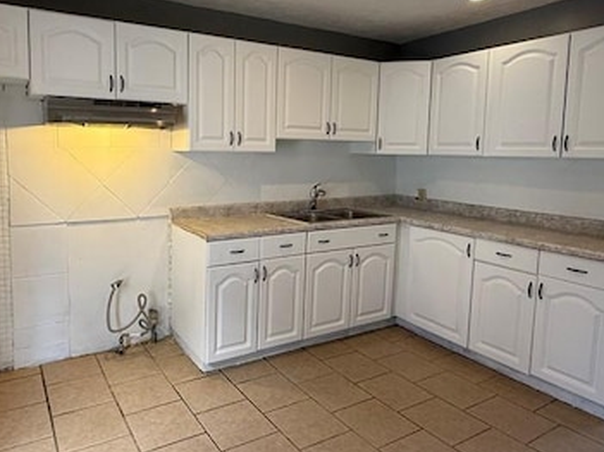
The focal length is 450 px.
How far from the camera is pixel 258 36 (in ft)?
10.9

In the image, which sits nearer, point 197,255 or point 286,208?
point 197,255

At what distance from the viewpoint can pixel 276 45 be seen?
326 cm

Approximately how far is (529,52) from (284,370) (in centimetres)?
256

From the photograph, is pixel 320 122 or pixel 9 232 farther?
pixel 320 122

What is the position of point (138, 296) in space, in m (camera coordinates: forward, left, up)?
(3.13, 1.18, -0.49)

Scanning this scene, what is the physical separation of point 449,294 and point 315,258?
0.97m

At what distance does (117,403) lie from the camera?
8.13 ft

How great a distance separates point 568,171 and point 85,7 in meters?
3.31

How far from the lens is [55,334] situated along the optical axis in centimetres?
283

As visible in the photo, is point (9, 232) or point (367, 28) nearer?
point (9, 232)

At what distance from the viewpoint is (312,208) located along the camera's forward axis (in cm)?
388

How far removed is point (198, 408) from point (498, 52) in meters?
2.94

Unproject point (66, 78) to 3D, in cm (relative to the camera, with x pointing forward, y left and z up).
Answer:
(230, 132, 83)

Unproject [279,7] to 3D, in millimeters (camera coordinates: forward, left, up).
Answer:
(3058, 173, 1546)

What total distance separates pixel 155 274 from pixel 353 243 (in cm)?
145

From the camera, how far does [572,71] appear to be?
2802mm

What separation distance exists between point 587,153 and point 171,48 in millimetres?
2535

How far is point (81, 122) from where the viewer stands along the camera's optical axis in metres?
2.40

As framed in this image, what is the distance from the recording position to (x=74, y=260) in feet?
9.28

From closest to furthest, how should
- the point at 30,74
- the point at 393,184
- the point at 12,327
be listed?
1. the point at 30,74
2. the point at 12,327
3. the point at 393,184

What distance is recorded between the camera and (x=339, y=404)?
2654 millimetres

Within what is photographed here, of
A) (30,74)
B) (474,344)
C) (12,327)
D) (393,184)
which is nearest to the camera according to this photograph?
(30,74)
